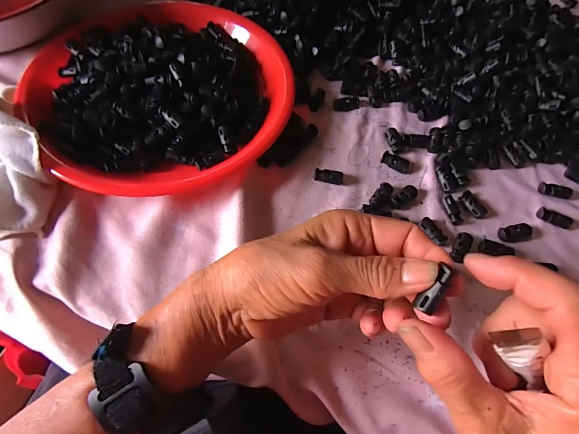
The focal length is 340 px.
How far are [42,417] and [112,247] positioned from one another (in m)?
0.132

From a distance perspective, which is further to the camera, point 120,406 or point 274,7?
point 274,7

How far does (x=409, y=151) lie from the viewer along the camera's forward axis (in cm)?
35.4

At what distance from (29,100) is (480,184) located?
0.444 m

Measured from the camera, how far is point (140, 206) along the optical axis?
0.312 m

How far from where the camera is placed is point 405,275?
176 mm

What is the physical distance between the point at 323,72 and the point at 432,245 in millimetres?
270

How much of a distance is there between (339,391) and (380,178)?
19.5 centimetres

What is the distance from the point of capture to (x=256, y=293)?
183mm

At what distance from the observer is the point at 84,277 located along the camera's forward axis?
0.904 feet

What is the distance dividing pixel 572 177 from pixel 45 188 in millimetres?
495

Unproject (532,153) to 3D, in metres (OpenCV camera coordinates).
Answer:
(0.249, -0.065, 0.352)

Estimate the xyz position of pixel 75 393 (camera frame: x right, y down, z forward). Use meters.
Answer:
(-0.122, 0.100, 0.195)

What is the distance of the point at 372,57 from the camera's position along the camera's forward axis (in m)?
0.409

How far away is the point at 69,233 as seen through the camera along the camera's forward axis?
0.933ft

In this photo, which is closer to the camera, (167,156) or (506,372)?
(506,372)

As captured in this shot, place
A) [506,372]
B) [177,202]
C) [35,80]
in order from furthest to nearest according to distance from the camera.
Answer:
[35,80]
[177,202]
[506,372]

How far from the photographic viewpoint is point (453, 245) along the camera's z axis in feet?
1.001

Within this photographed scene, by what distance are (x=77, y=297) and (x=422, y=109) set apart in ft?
1.225

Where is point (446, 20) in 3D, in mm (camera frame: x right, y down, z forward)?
(186, -233, 408)

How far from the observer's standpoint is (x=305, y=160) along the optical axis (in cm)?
34.3

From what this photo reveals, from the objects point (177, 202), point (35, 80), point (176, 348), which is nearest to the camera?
point (176, 348)

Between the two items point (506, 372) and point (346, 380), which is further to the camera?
point (346, 380)
